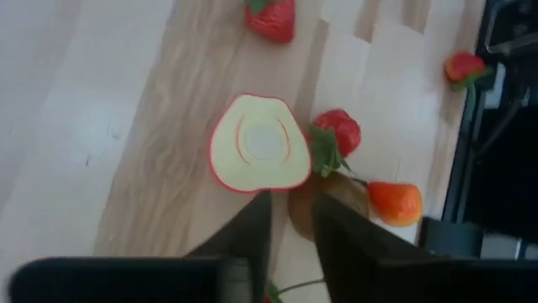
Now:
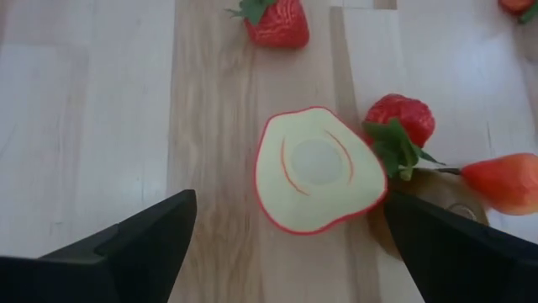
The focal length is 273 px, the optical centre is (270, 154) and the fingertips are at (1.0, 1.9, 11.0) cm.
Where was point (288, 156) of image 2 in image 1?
[243, 131]
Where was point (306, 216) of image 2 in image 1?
[241, 179]
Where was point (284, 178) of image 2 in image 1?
[234, 146]
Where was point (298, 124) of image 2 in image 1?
[259, 107]
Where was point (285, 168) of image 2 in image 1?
[237, 139]
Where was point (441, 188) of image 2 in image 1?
[346, 190]
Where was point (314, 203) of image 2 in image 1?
[251, 171]
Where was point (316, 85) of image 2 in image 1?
[285, 80]
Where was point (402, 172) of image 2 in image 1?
[323, 170]
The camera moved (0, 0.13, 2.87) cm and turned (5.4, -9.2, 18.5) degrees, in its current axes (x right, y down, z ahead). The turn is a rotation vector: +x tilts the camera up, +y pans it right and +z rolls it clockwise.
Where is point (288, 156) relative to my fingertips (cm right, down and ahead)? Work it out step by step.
Match in image 1: (243, 131)
Lens distortion: small
With the camera's turn undone = (243, 131) rotated by (-5.4, 9.2, -18.5) degrees = (284, 159)
Shift in x = 284 - 288 = -4 px, too small to triangulate
Depth by eye ≈ 11.6 cm
Right of the camera = (x - centre x) × depth / focal length = (288 - 270) × 11.6 / 273 = 0.8 cm
Down from the camera = (y - centre y) × depth / focal length = (156 - 154) × 11.6 / 273 = 0.1 cm
Offset = (right, down, depth) - fingertips = (0.8, 0.1, 11.6) - (1.0, 1.9, 11.0) = (-0.2, -1.8, 0.6) cm
Between the fingers? maybe
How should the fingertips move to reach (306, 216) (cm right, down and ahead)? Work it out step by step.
Match in image 1: (241, 179)
Lens distortion: small, but there's too little parallax to triangulate reliably
Depth by eye ≈ 10.5 cm
Right of the camera = (x - centre x) × depth / focal length = (306 - 270) × 10.5 / 273 = 1.4 cm
Down from the camera = (y - centre y) × depth / focal length = (216 - 154) × 10.5 / 273 = 2.4 cm
Offset = (right, down, depth) - fingertips = (1.4, 2.4, 10.5) - (1.0, 1.9, 11.0) = (0.4, 0.5, -0.5) cm
Between the fingers? yes
